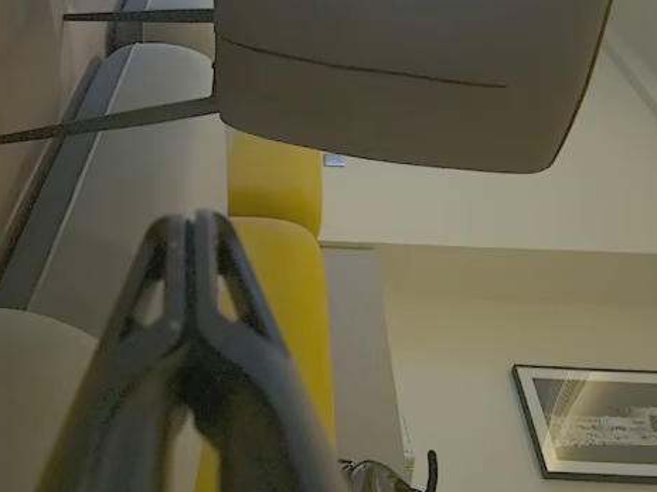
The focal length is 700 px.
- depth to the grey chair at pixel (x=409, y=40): 1.0 metres.
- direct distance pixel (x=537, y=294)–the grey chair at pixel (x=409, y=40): 2.1 metres.
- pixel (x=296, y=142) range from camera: 1.2 metres.
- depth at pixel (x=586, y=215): 2.9 metres.
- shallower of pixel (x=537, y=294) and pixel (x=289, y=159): Pixel (x=289, y=159).
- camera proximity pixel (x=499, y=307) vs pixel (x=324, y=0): Pixel (x=324, y=0).
